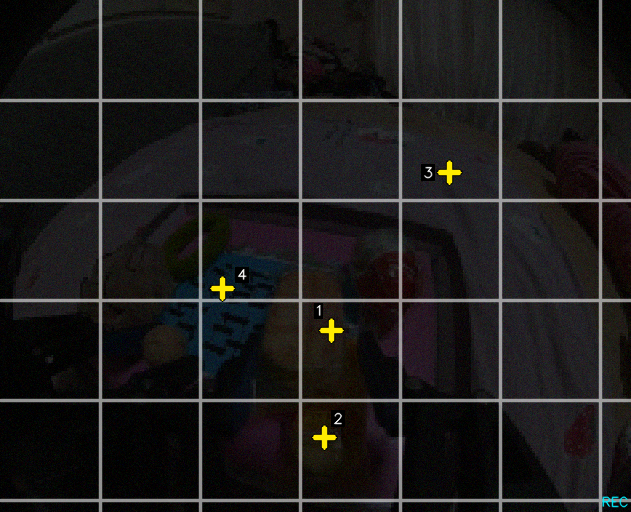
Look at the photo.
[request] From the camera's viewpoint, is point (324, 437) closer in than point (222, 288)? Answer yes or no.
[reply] yes
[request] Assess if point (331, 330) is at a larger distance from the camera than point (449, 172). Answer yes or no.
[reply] no
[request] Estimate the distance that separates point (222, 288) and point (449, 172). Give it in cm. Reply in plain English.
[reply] Looks like 39.3 cm.
